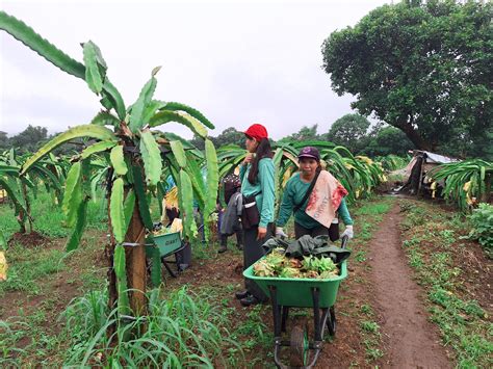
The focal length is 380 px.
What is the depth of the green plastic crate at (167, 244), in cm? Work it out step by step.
Opposite edges: (154, 244), (181, 238)
True size ≈ 32.3 cm
Size in the image = sqrt((181 - 154)^2 + (244 - 238)^2) = 28 px
Depth = focal length * true size / size in the image = 380 * 32.3 / 28 = 438.4 cm
